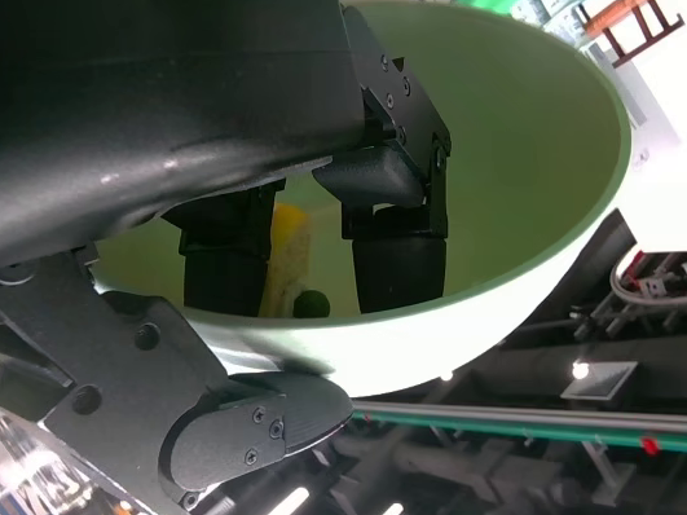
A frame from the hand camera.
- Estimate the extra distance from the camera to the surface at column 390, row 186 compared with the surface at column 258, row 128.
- It's 5.3 centimeters farther away.
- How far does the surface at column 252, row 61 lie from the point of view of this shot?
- Maybe 8.0 centimeters.
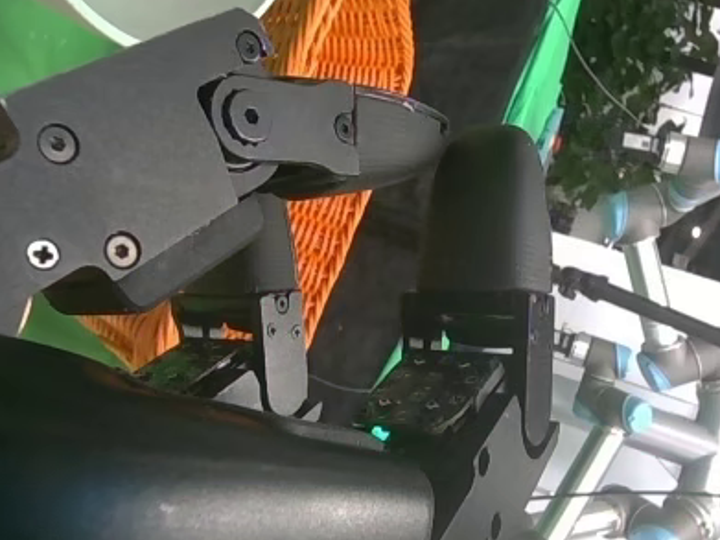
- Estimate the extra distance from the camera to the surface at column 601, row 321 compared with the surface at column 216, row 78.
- It's 157.5 centimeters farther away.
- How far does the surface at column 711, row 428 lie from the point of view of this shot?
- Maybe 148.5 centimeters.
